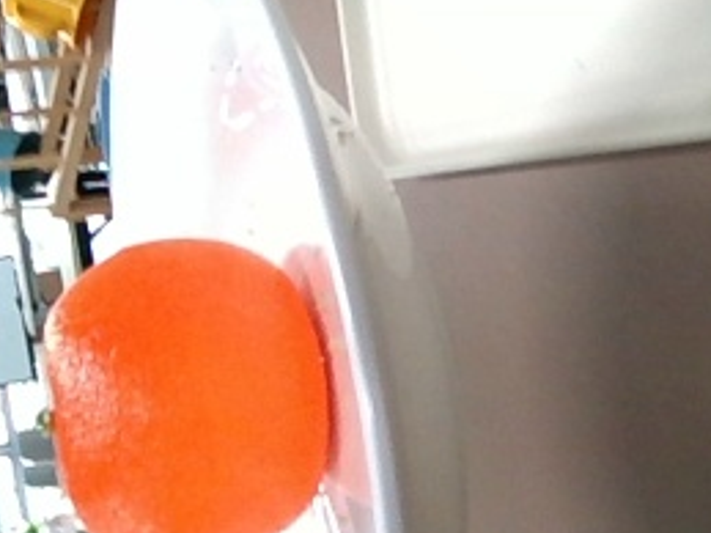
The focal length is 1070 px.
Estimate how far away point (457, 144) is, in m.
0.399
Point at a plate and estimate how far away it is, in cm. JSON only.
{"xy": [229, 144], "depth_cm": 24.6}
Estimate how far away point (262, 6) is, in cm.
17.1
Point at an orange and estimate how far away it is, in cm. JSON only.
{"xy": [182, 350], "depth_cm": 21.0}
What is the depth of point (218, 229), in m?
0.267
